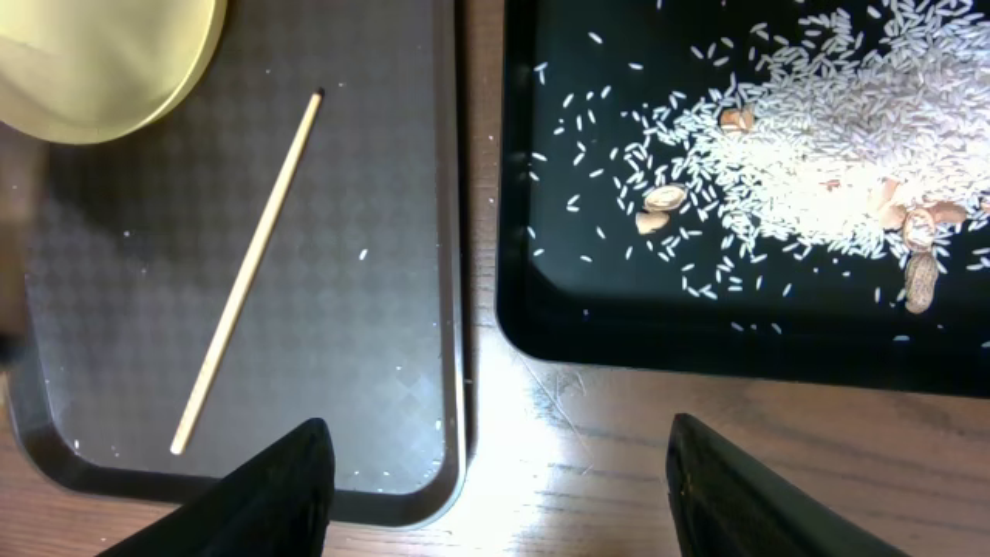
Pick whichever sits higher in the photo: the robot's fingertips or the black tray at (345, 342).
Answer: The black tray at (345, 342)
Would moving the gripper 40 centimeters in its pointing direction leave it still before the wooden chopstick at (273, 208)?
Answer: No
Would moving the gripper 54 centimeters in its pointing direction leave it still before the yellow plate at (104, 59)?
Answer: No
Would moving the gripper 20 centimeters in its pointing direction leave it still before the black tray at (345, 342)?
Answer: No
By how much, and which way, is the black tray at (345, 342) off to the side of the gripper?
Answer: 83 millimeters left
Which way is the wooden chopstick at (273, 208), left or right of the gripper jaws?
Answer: Left
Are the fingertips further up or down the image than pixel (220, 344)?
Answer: Down
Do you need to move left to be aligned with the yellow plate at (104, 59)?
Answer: Yes
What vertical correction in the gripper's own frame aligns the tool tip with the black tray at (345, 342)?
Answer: 82 millimeters down
